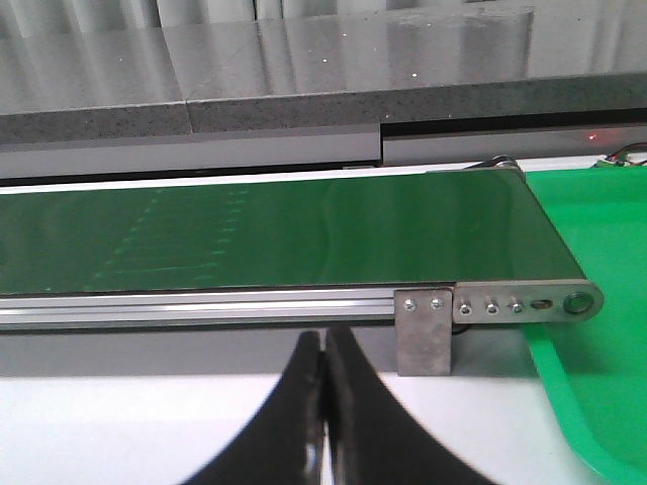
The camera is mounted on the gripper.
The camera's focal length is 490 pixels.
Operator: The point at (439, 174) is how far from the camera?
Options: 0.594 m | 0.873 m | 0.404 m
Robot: 0.404 m
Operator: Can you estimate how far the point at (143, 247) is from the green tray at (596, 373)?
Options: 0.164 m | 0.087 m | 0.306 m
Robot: 0.306 m
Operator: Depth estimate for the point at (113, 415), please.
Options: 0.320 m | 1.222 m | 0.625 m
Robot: 0.320 m
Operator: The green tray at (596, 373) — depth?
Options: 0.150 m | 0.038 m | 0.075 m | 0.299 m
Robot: 0.299 m
